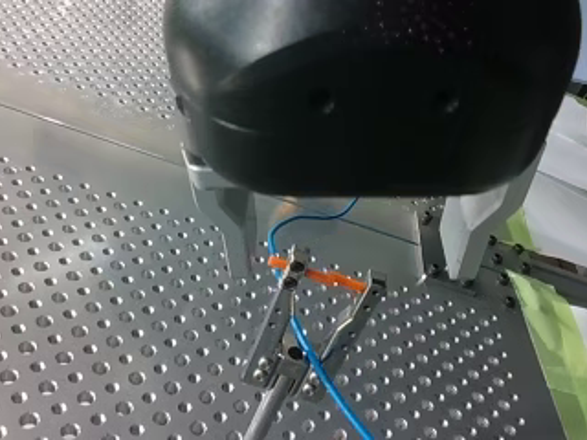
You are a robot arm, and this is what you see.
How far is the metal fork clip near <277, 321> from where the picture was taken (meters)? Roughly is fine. 0.19 m
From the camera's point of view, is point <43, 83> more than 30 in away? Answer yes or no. No
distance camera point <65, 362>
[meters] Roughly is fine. 0.31 m
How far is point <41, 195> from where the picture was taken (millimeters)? 401 mm
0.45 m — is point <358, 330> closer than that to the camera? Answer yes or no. Yes
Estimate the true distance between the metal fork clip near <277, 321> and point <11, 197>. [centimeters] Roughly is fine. 28 cm
